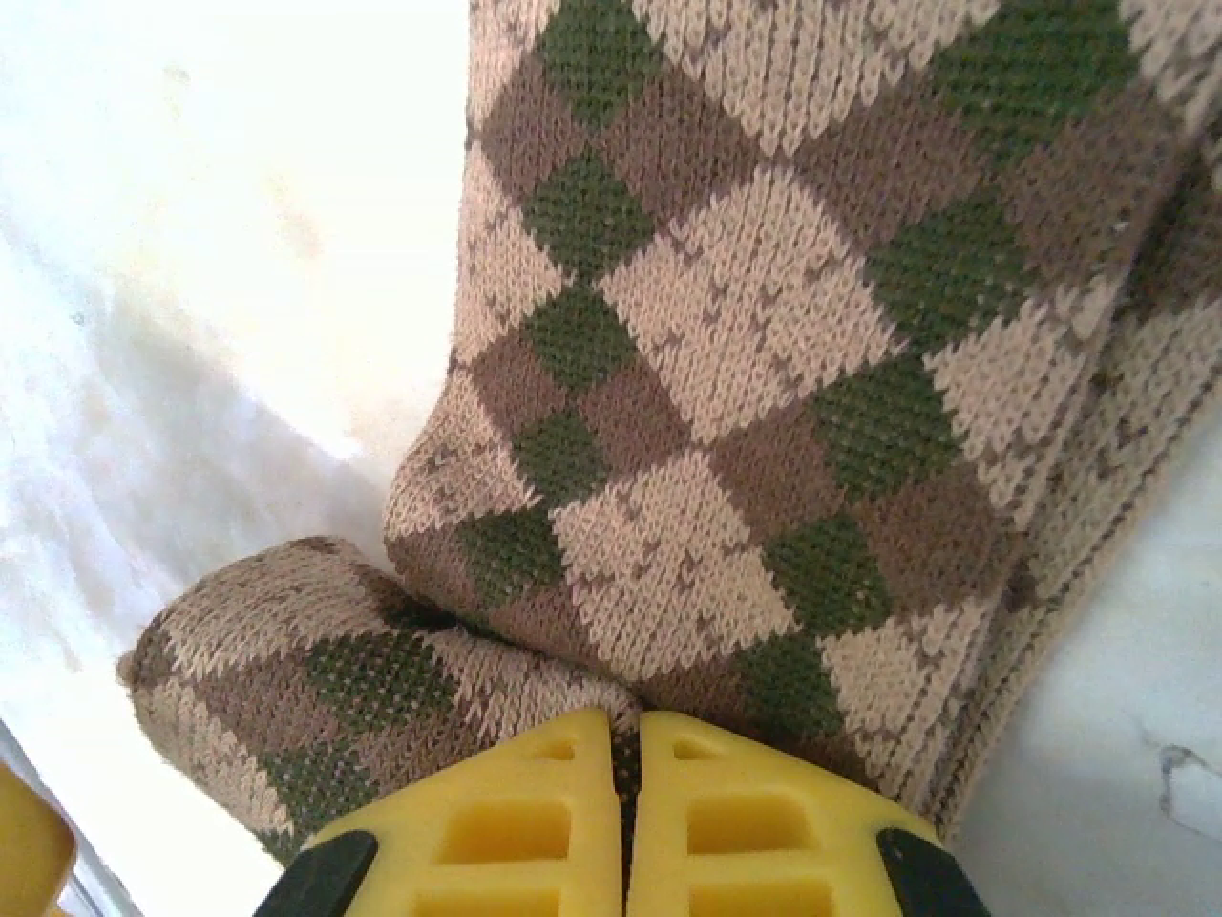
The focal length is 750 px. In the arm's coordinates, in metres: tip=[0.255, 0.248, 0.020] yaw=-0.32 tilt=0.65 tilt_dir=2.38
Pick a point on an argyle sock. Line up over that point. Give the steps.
Argyle sock: at (764, 344)
Going straight down, the gripper lands at: (672, 704)
Gap right in the picture ≈ 0.016 m
Gap up in the picture ≈ 0.051 m
Picture right, in the arm's axes = (cos(yaw), sin(yaw)) = (cos(-0.32), sin(-0.32)) = (0.949, -0.315)
Picture up, in the arm's axes = (-sin(yaw), cos(yaw)) = (0.315, 0.949)
Move = gap right * picture right + gap up * picture up = 0.016 * (0.949, -0.315) + 0.051 * (0.315, 0.949) = (0.031, 0.043) m
Goal = tip + move = (0.255, 0.248) + (0.031, 0.043) = (0.286, 0.291) m
Distance to move = sqrt(0.031^2 + 0.043^2) = 0.053 m
Lined up before the move (within 0.02 m)? 0.053 >= 0.02, so no
